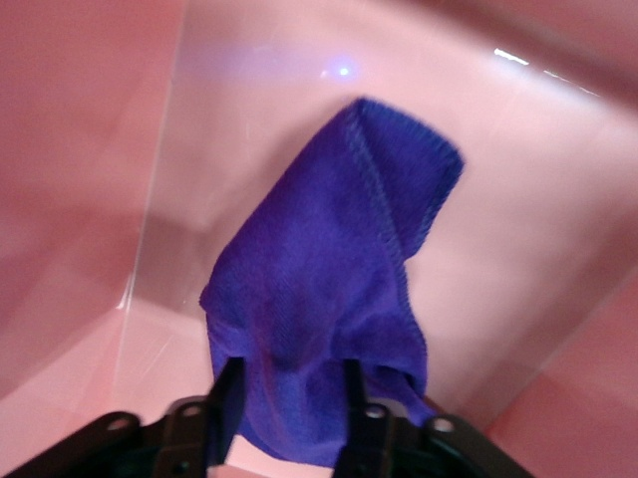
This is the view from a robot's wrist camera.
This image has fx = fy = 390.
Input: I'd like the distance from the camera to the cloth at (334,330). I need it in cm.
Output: Close to 18.0 cm.
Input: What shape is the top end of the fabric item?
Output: Its top end is folded over into a blunt, rounded point.
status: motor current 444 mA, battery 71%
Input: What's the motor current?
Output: 444 mA
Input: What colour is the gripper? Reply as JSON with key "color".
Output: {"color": "black"}
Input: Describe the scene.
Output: A crumpled, partly folded purple-blue cloth lies on the bottom of a smooth, shiny pink container. The two black jaws of a gripper reach in from the bottom edge of the photo, close to the lower part of the cloth. Light reflects off the container's surface near the top.
